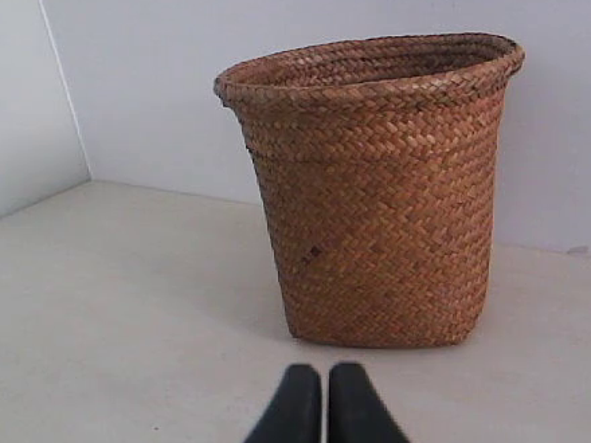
The spot at (108, 220) or the spot at (556, 187): which one is farther away from the camera?
spot at (108, 220)
Quick one: the spot at (262, 263) or the spot at (199, 403), which is farther out from the camera?
spot at (262, 263)
What depth does the camera see the spot at (343, 428) at? In centimeters, please. Leave out the unit.
9.2
Is the spot at (2, 11) farther from the camera than the spot at (529, 348), or is it the other way around?
spot at (2, 11)
